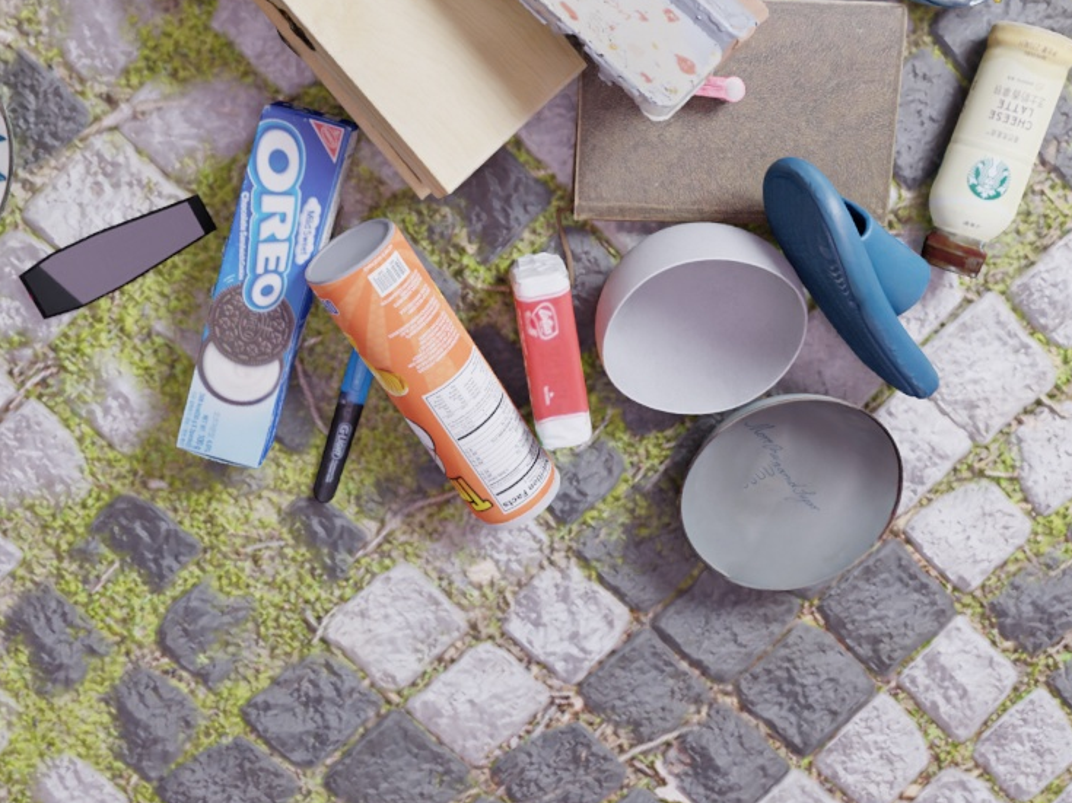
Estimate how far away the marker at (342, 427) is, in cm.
88.8
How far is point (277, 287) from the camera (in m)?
0.81
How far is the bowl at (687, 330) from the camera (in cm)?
86.1
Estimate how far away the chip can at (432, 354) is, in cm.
84.0
